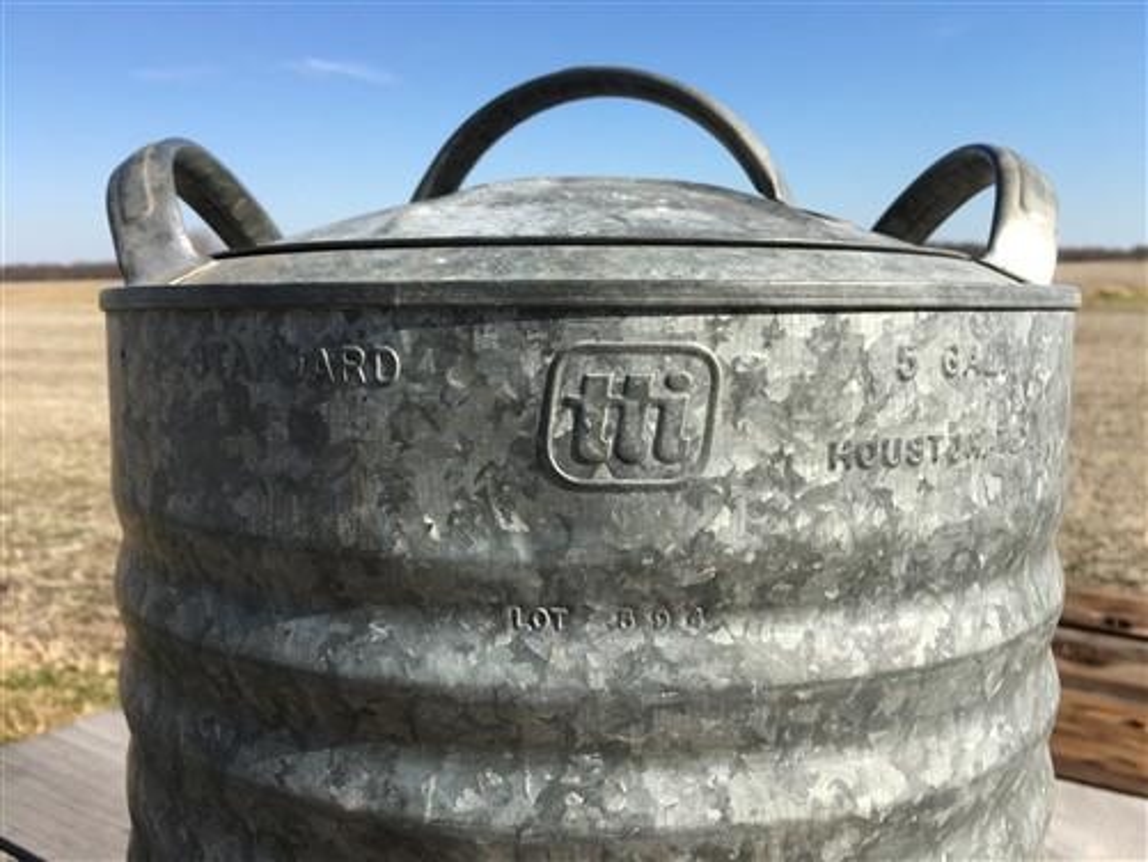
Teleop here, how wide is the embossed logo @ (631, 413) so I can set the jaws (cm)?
5.2 centimetres
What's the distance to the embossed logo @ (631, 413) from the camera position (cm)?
53.1 centimetres
